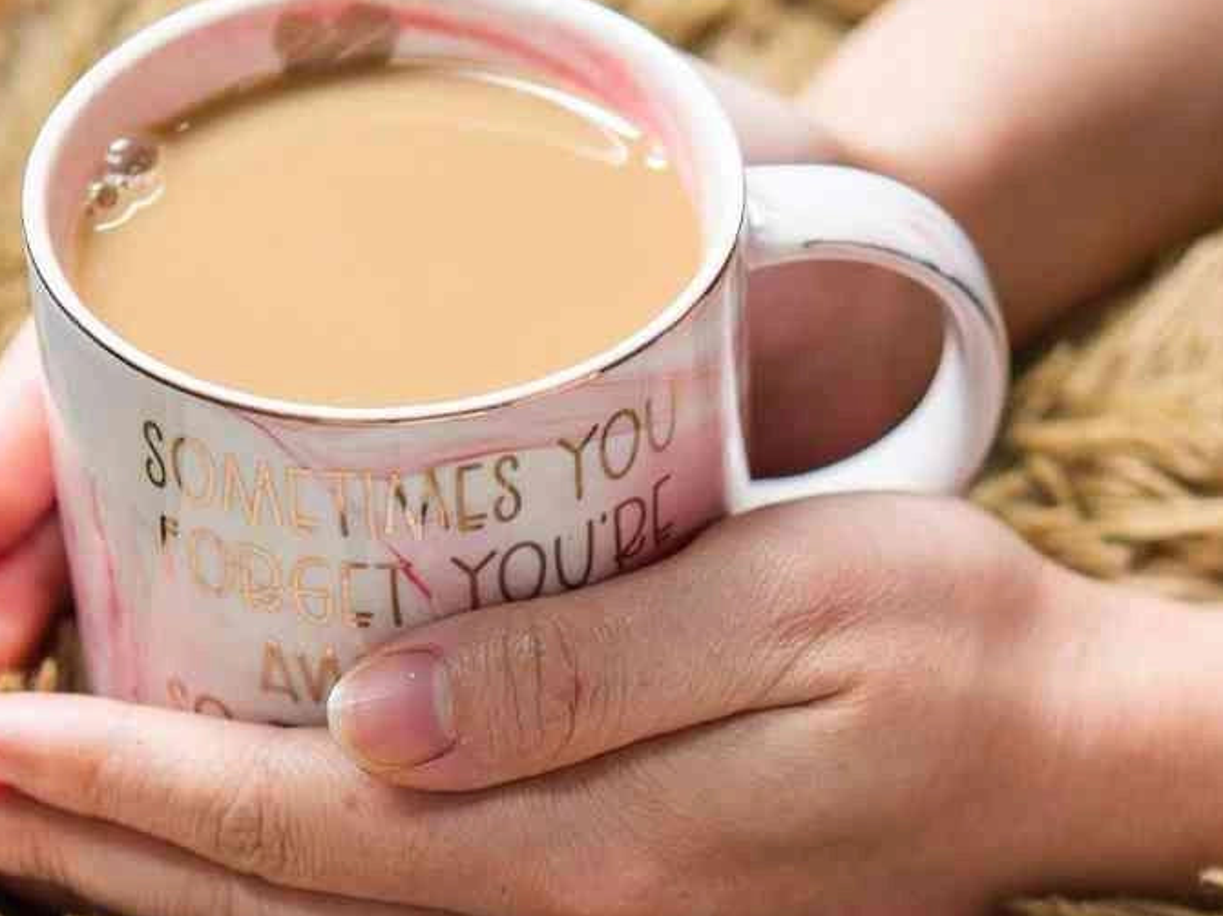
Operator: Give me the depth of the mug at (471, 477).
Robot: 464 millimeters
